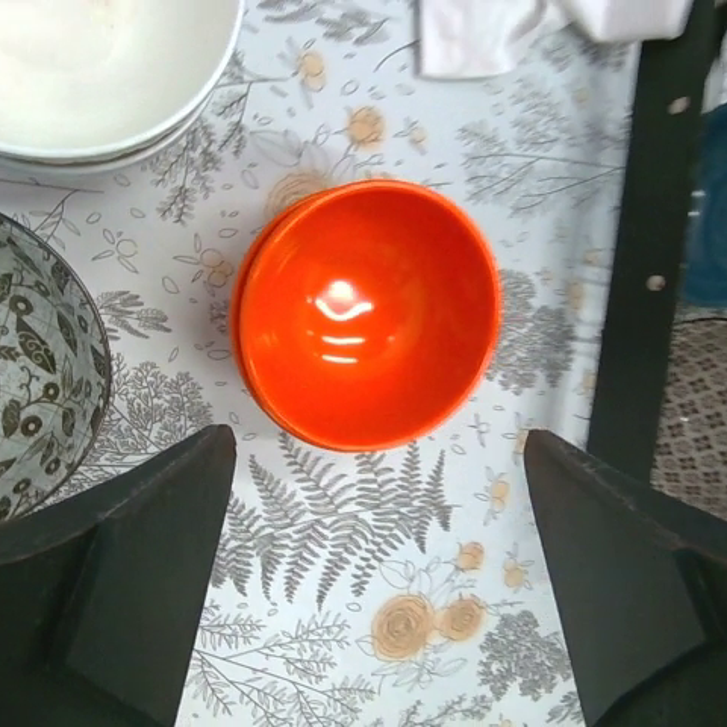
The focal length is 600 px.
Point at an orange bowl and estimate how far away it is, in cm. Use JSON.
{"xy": [373, 299], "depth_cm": 27.5}
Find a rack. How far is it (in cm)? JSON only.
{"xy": [723, 38], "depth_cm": 30.3}
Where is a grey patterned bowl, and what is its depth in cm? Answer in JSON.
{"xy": [9, 347], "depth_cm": 23.6}
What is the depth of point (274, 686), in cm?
31.4
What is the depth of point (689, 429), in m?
0.352
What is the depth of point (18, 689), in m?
0.066
